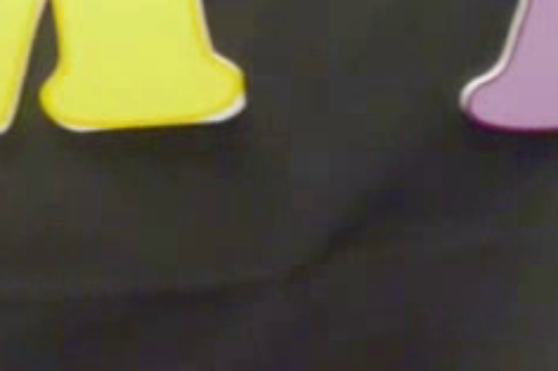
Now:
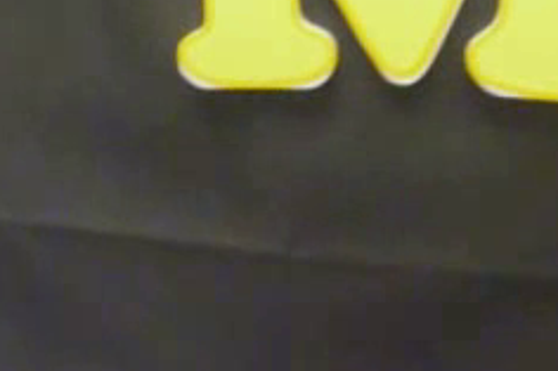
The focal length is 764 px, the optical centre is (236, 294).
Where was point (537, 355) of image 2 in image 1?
[192, 362]
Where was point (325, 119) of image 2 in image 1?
out of view
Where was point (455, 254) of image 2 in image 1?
[81, 279]
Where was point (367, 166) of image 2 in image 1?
out of view
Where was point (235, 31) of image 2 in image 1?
out of view
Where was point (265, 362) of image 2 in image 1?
out of view
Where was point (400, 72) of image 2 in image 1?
out of view
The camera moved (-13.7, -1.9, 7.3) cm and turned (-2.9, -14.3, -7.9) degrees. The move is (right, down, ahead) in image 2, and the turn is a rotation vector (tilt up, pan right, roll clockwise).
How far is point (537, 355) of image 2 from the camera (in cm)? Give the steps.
Same point in image 1: (192, 362)
Lens distortion: too large to triangulate
Estimated depth ~ 63.4 cm
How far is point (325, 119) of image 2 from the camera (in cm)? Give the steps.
Same point in image 1: out of view, so can't triangulate
Estimated depth ~ 53.8 cm
